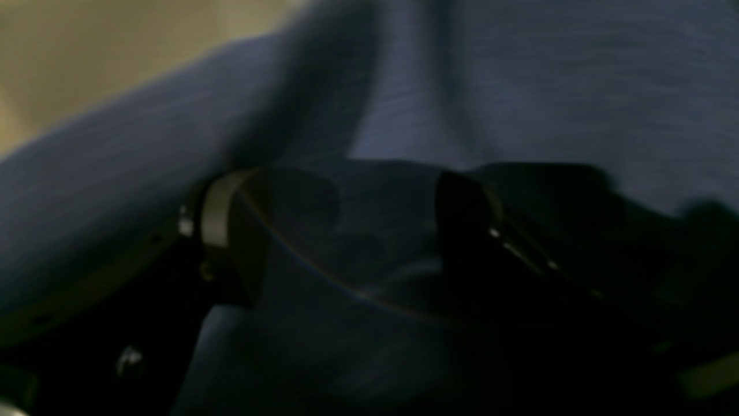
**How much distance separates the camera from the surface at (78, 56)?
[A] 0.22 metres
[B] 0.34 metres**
B

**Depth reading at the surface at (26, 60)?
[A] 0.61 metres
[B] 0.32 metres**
B

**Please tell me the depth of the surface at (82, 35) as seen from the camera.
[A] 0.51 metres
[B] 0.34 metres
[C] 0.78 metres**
B

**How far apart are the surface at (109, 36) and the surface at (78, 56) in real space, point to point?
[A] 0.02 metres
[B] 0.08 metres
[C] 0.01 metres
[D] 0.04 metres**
D

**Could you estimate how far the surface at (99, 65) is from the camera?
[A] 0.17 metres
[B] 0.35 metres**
B

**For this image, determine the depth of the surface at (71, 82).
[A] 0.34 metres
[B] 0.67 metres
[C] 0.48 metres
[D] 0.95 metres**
A

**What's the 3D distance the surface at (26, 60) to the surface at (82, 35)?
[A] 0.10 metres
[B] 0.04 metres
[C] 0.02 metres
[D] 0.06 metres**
D

